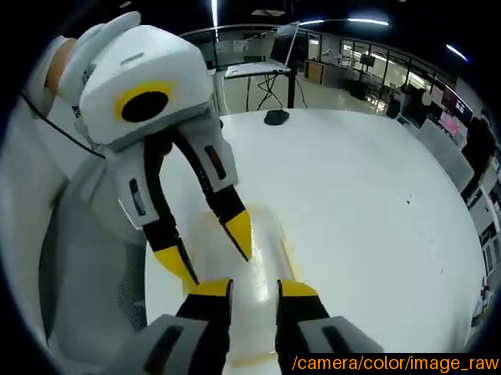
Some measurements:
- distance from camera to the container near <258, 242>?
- Close to 24.9 cm.
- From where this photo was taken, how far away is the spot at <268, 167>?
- Maybe 35.2 cm.
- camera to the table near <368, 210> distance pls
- The camera is 26.7 cm from the table near <368, 210>.
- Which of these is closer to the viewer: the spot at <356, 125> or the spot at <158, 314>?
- The spot at <158, 314> is in front.
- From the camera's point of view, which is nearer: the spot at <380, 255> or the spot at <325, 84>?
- The spot at <380, 255> is in front.
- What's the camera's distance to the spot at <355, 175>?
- Maybe 32.8 cm.
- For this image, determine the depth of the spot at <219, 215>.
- I'd say 12.6 cm.
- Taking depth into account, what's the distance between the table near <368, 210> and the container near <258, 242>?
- That's roughly 22.6 cm.
